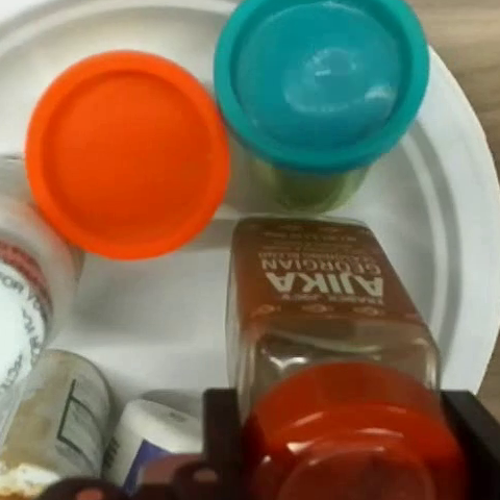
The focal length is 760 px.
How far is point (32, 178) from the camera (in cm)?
18.4
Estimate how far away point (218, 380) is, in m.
0.276
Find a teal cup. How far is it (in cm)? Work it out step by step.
Location: (320, 71)
Opposite edges: (235, 10), (393, 146)
Span in the image = sqrt((393 - 235)^2 + (146 - 10)^2) = 208 px
Real span: about 4.4 cm
Distance = focal length * real span / span in the image = 760 * 4.4 / 208 = 16.1 cm
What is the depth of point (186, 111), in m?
0.184
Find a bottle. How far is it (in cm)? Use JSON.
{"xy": [352, 454], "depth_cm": 13.4}
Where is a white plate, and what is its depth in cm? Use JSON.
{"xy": [38, 8], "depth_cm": 20.7}
